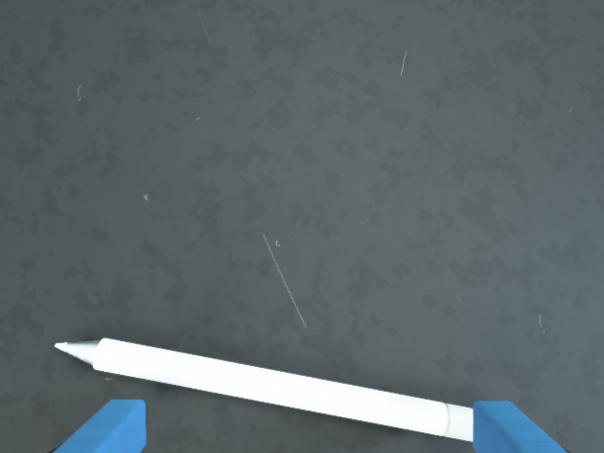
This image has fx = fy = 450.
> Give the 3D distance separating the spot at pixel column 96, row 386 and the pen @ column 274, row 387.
About 6.0 cm.
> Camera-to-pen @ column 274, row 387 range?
About 14.1 cm.
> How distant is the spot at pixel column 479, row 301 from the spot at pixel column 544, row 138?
About 7.1 cm.
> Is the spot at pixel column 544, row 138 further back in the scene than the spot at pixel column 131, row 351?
Yes.
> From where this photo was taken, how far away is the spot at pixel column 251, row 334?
About 15.5 cm.
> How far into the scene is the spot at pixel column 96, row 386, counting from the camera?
About 14.7 cm.
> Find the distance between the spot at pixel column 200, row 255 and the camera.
About 16.0 cm.
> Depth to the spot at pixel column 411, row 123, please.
About 17.7 cm.
